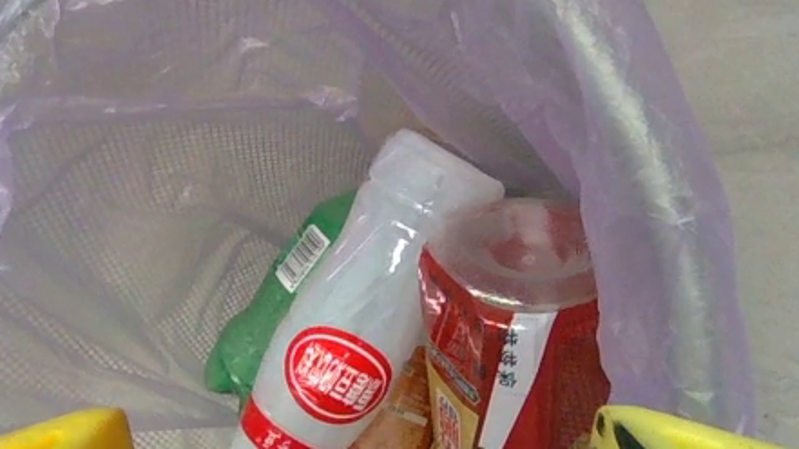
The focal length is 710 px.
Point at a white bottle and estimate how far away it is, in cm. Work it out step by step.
Position in the image: (350, 328)
Endpoints: (278, 332), (387, 394)
Span in the image = √((387 − 278)² + (394 − 332)²) = 125 px
Actual span ≈ 5.0 cm
Depth = focal length × actual span / span in the image = 710 × 5.0 / 125 = 28.4 cm
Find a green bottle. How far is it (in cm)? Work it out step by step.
Position in the image: (234, 363)
Endpoints: (219, 392), (325, 201)
Span in the image = √((325 − 219)² + (392 − 201)²) = 218 px
Actual span ≈ 10.8 cm
Depth = focal length × actual span / span in the image = 710 × 10.8 / 218 = 35.2 cm
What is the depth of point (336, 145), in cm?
32.6
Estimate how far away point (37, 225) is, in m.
0.282
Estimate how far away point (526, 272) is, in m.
0.229
